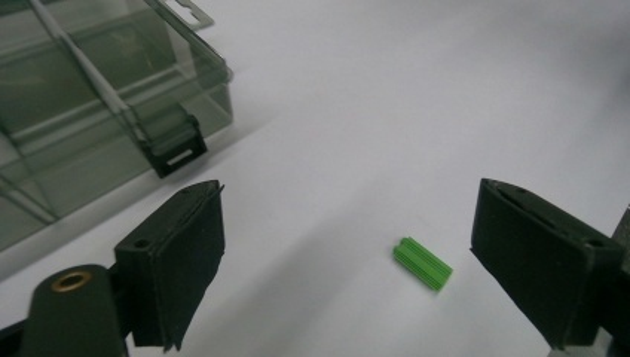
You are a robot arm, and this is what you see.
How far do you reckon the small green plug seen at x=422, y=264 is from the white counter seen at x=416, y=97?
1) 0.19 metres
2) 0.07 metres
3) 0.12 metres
3

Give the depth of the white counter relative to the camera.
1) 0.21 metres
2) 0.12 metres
1

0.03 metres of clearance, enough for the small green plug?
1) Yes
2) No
1

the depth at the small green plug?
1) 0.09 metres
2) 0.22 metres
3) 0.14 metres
3

